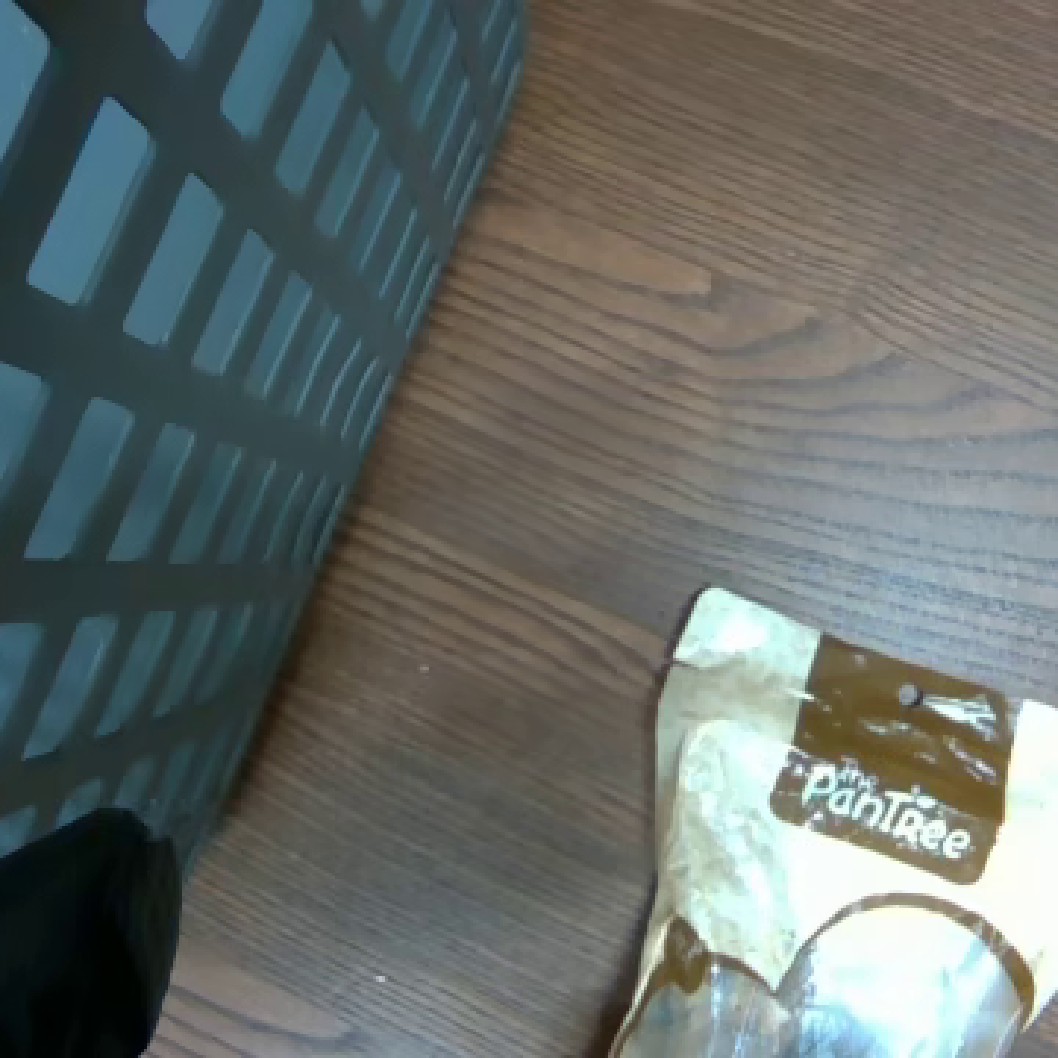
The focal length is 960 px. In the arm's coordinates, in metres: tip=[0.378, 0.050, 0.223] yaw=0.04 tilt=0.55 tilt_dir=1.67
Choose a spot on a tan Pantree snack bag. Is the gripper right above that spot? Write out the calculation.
Tan Pantree snack bag: at (900, 812)
Where the gripper would land: (641, 697)
Gap right in the picture: about 0.082 m
Gap up in the picture: about -0.033 m
Picture right, in the arm's axes = (cos(yaw), sin(yaw)) = (cos(0.04), sin(0.04)) = (0.999, 0.040)
Picture up, in the arm's axes = (-sin(yaw), cos(yaw)) = (-0.040, 0.999)
Move = gap right * picture right + gap up * picture up = 0.082 * (0.999, 0.040) + (-0.033) * (-0.040, 0.999) = (0.083, -0.030) m
New position = tip + move = (0.378, 0.050) + (0.083, -0.030) = (0.461, 0.020) m
Length of the move = sqrt(0.083^2 + (-0.030)^2) = 0.088 m
Lined up (within 0.02 m)? 0.088 >= 0.02, so no
